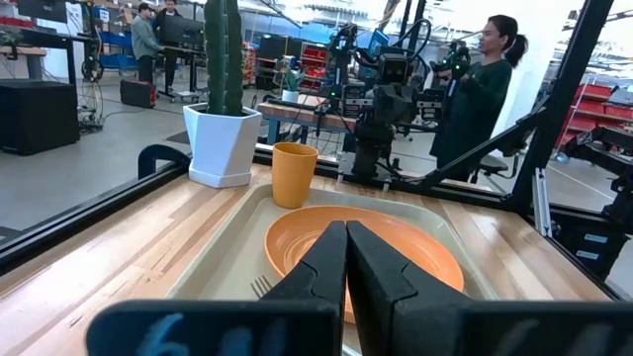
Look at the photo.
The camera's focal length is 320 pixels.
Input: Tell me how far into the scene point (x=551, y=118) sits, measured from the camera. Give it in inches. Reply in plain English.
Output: Looking through the camera, point (x=551, y=118) is about 26.5in away.
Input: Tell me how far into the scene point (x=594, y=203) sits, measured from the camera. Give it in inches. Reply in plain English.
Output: Looking through the camera, point (x=594, y=203) is about 123.4in away.
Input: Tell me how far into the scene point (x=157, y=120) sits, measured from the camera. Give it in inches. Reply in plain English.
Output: Looking through the camera, point (x=157, y=120) is about 165.9in away.
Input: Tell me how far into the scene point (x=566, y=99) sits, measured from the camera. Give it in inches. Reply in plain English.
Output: Looking through the camera, point (x=566, y=99) is about 26.0in away.
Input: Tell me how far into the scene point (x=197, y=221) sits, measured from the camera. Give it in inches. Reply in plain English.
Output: Looking through the camera, point (x=197, y=221) is about 19.0in away.
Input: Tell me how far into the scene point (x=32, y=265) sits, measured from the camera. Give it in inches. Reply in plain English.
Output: Looking through the camera, point (x=32, y=265) is about 13.4in away.
